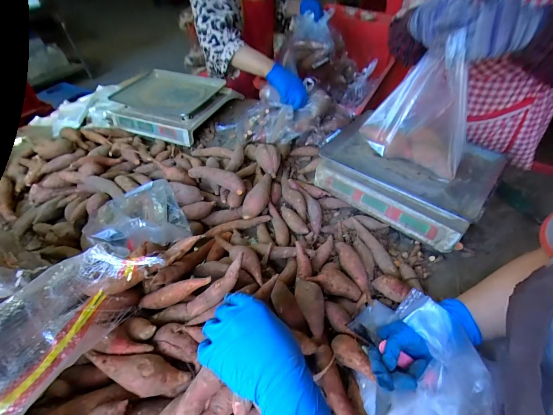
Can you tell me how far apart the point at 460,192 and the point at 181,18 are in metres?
2.532

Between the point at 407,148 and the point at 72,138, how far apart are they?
3.042 feet

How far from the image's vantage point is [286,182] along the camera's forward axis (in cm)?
64.8

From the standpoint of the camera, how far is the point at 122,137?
35.47 inches

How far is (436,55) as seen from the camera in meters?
0.494

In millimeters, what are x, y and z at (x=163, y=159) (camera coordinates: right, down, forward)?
(-330, -140, 791)

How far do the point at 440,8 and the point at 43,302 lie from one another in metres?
0.750

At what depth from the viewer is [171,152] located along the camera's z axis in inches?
32.16

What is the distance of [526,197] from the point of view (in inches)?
25.55

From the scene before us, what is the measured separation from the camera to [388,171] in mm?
591

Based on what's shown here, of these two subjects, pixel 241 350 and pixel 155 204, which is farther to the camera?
pixel 155 204

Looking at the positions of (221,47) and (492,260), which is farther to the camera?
(221,47)

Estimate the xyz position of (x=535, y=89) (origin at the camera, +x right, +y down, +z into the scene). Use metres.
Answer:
(0.560, -0.256, 0.585)

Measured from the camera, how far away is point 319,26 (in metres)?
1.054

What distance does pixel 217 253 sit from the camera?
1.813 ft

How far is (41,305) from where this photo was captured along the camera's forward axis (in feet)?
1.062

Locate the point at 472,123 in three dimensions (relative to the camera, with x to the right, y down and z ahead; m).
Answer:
(0.476, -0.203, 0.656)

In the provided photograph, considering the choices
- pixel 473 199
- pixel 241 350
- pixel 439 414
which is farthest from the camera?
pixel 473 199

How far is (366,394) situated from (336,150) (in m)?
0.485

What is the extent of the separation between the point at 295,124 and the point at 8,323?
653mm

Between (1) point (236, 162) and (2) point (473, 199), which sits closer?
(2) point (473, 199)

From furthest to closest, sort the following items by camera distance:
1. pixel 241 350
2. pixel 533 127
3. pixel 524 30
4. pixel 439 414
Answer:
pixel 533 127
pixel 524 30
pixel 439 414
pixel 241 350

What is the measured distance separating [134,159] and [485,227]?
0.880 meters
